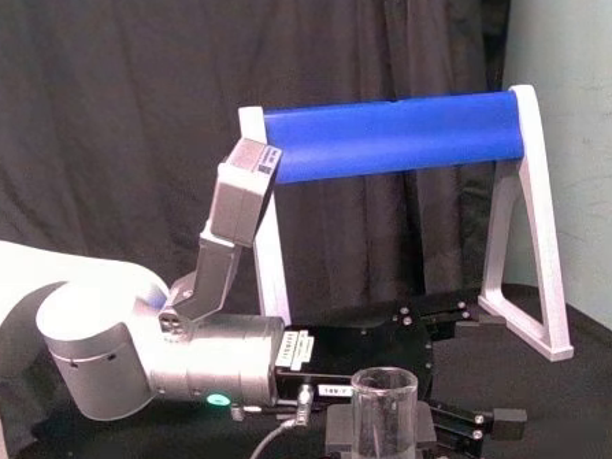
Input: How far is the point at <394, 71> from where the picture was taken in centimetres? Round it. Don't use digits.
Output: ninety-six centimetres
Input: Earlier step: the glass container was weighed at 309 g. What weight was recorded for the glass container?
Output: 309 g
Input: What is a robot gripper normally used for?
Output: It is used to grasp and hold objects.
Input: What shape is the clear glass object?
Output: Cylindrical
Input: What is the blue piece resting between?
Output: Two white A-shaped supports
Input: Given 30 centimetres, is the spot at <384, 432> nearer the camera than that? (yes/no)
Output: yes
